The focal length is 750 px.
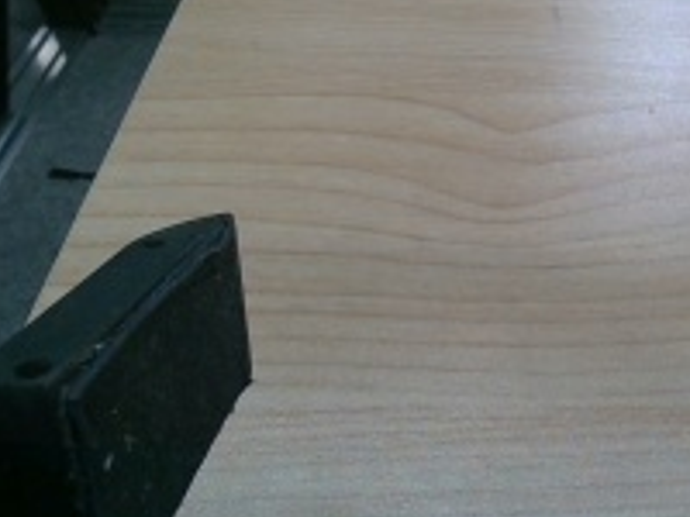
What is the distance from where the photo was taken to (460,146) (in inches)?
6.80

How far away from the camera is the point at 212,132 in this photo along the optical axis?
18.5 cm

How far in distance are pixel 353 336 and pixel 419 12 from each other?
10.9 cm

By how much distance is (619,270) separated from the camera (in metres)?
0.144

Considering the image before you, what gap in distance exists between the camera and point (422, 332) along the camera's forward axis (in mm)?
142

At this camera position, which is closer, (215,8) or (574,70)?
(574,70)

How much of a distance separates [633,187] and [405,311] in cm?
5.9

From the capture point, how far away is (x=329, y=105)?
0.187m

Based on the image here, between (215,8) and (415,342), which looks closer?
(415,342)

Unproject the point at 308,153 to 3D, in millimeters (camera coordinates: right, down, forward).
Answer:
(-8, -24, 177)

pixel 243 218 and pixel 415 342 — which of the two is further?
pixel 243 218

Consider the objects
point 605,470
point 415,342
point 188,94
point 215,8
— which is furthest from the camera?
point 215,8

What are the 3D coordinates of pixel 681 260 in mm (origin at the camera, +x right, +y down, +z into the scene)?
(68, 1, 143)

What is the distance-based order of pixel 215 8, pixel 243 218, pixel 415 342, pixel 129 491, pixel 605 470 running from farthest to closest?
1. pixel 215 8
2. pixel 243 218
3. pixel 415 342
4. pixel 605 470
5. pixel 129 491

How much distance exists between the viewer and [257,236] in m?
0.162

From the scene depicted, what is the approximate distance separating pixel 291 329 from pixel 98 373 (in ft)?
0.251

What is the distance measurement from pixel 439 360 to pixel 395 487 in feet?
0.082

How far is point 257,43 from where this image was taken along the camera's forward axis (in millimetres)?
206

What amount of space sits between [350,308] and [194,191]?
0.049 m

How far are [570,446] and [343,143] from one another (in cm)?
8.9

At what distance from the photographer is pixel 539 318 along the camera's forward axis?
0.458 ft

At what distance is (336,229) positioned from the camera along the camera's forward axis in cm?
16.1

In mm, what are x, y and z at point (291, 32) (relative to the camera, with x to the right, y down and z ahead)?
(-14, -61, 208)
